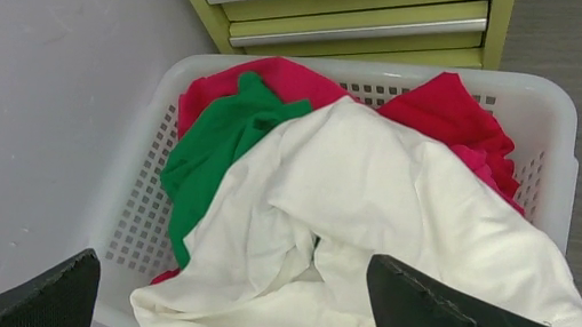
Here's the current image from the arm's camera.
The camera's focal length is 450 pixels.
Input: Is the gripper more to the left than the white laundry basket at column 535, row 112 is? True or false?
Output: true
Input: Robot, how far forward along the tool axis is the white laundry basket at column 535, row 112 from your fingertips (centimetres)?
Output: The white laundry basket at column 535, row 112: 16.8 centimeters.
